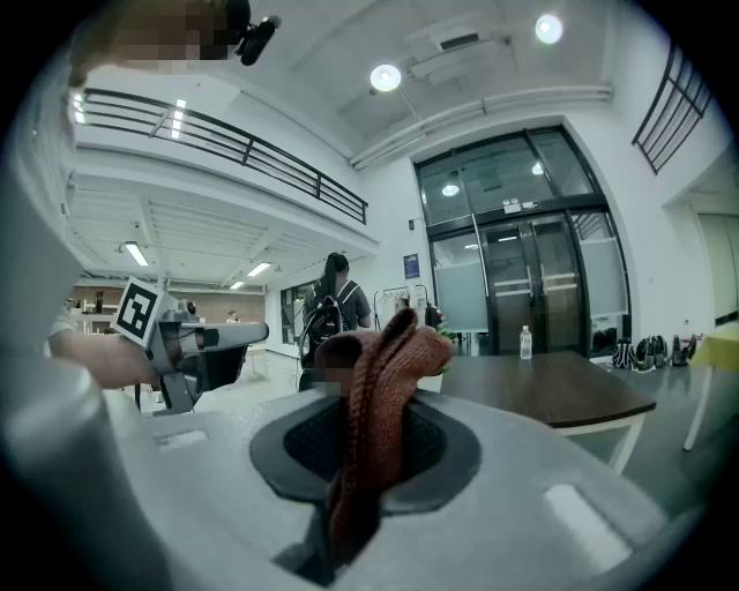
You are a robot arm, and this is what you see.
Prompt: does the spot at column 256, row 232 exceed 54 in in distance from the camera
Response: Yes.

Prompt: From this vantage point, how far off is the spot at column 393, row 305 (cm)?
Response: Close to 288.2 cm.

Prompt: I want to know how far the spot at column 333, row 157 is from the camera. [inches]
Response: About 124.6 in from the camera.

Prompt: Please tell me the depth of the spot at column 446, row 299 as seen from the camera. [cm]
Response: It's 309.8 cm away.

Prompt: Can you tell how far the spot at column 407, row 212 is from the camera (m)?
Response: 3.253 m or so.

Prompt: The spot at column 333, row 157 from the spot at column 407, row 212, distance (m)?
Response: I'd say 2.053 m.

